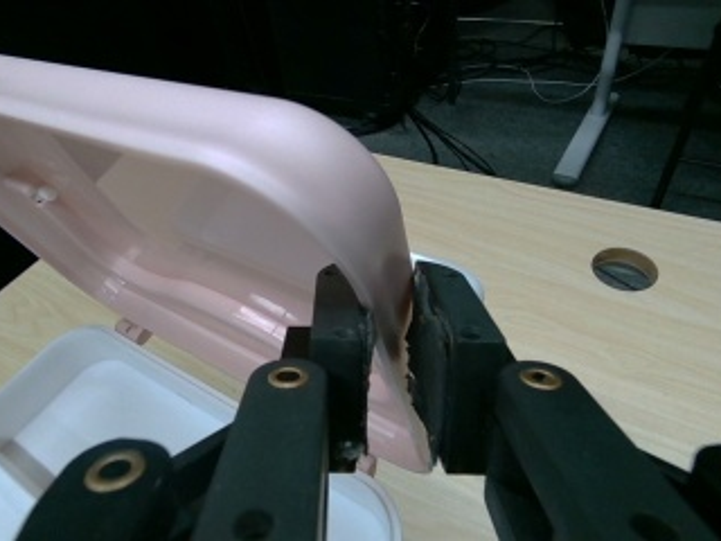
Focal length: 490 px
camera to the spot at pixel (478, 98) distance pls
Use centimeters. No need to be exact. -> Looking through the camera, the spot at pixel (478, 98) is about 179 cm away.
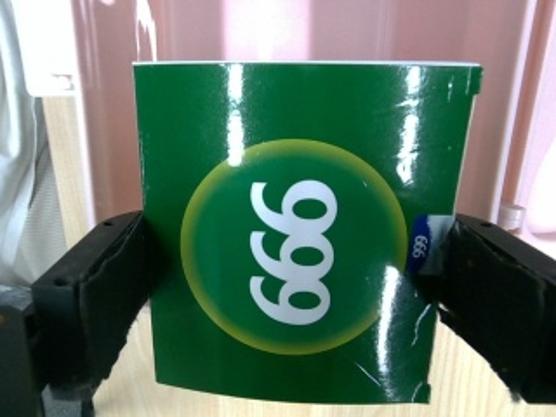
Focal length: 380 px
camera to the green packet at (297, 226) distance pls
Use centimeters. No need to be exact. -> Looking through the camera, the green packet at (297, 226) is about 8 cm away.
